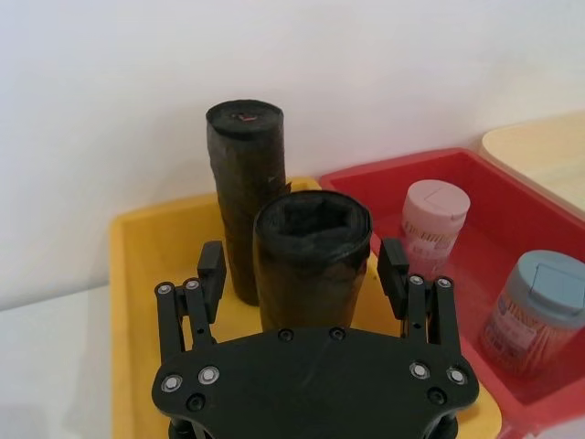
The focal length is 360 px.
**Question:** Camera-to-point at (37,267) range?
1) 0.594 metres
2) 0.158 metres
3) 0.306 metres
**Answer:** 3

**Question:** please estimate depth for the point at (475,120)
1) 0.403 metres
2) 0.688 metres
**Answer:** 1

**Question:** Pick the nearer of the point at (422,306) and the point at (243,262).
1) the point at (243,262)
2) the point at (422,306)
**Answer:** 2

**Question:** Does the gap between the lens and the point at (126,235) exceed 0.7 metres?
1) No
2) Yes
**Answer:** 1

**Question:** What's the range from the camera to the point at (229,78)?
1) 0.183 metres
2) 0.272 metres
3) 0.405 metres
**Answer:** 2

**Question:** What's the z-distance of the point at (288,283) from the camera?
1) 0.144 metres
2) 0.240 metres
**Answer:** 1

